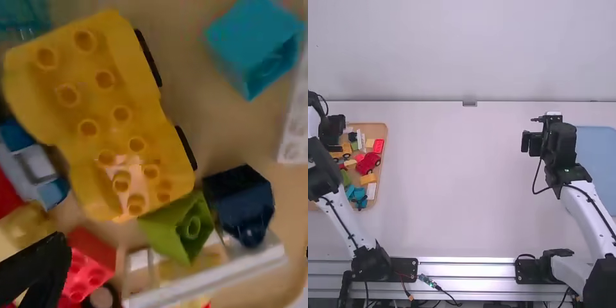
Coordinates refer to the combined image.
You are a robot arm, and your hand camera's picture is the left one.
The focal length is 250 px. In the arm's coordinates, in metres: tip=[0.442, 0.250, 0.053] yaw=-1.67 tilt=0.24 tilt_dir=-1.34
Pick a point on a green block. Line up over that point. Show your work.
Green block: pixel (181, 227)
Where the gripper would land: (168, 191)
Offset right in the picture ≈ 0.008 m
Offset up in the picture ≈ -0.026 m
Picture right, in the arm's axes = (cos(yaw), sin(yaw)) = (cos(-1.67), sin(-1.67)) = (-0.099, -0.995)
Picture up, in the arm's axes = (-sin(yaw), cos(yaw)) = (0.995, -0.099)
Move = offset right × picture right + offset up × picture up = 0.008 × (-0.099, -0.995) + (-0.026) × (0.995, -0.099) = (-0.027, -0.005) m
Goal = tip + move = (0.442, 0.250) + (-0.027, -0.005) = (0.415, 0.245) m
Length of the move = √((-0.027)² + (-0.005)²) = 0.027 m
Lined up before moving (within 0.02 m)? 0.027 ≥ 0.02, so no
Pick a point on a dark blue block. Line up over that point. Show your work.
Dark blue block: pixel (239, 200)
Where the gripper would land: (168, 191)
Offset right in the picture ≈ 0.039 m
Offset up in the picture ≈ -0.007 m
Picture right, in the arm's axes = (cos(yaw), sin(yaw)) = (cos(-1.67), sin(-1.67)) = (-0.099, -0.995)
Picture up, in the arm's axes = (-sin(yaw), cos(yaw)) = (0.995, -0.099)
Move = offset right × picture right + offset up × picture up = 0.039 × (-0.099, -0.995) + (-0.007) × (0.995, -0.099) = (-0.011, -0.038) m
Goal = tip + move = (0.442, 0.250) + (-0.011, -0.038) = (0.431, 0.212) m
Length of the move = √((-0.011)² + (-0.038)²) = 0.040 m
Lined up before moving (within 0.02 m)? 0.040 ≥ 0.02, so no
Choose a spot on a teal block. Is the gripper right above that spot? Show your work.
Teal block: pixel (256, 45)
Where the gripper would land: (168, 191)
Offset right in the picture ≈ 0.045 m
Offset up in the picture ≈ 0.073 m
Picture right, in the arm's axes = (cos(yaw), sin(yaw)) = (cos(-1.67), sin(-1.67)) = (-0.099, -0.995)
Picture up, in the arm's axes = (-sin(yaw), cos(yaw)) = (0.995, -0.099)
Move = offset right × picture right + offset up × picture up = 0.045 × (-0.099, -0.995) + 0.073 × (0.995, -0.099) = (0.068, -0.052) m
Goal = tip + move = (0.442, 0.250) + (0.068, -0.052) = (0.510, 0.198) m
Length of the move = √(0.068² + (-0.052)²) = 0.086 m
Lined up (within 0.02 m)? 0.086 ≥ 0.02, so no
